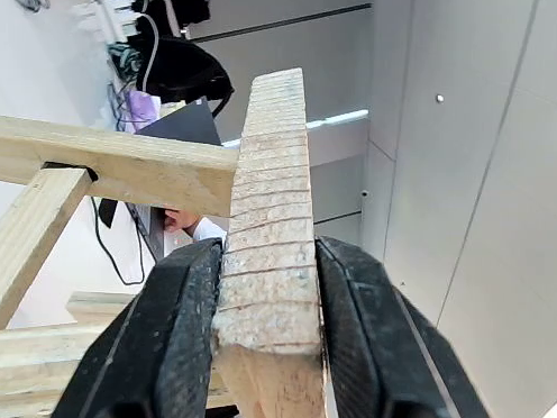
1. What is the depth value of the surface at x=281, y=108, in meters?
Approximately 0.160 meters.
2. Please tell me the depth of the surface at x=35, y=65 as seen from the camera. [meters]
Its depth is about 0.468 meters.
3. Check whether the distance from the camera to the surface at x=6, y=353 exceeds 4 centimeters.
Yes
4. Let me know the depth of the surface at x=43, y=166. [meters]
Close to 0.164 meters.
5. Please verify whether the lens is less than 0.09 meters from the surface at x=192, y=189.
No
